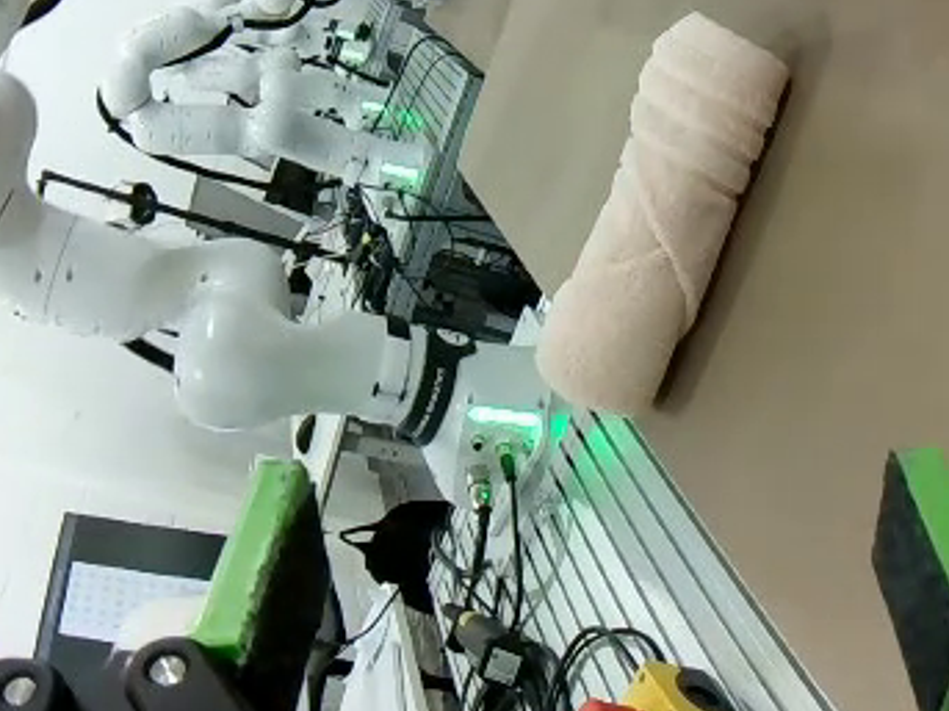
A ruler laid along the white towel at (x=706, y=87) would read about 21 cm.
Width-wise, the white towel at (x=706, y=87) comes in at 7 cm.
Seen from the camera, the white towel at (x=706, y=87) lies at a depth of 51 cm.
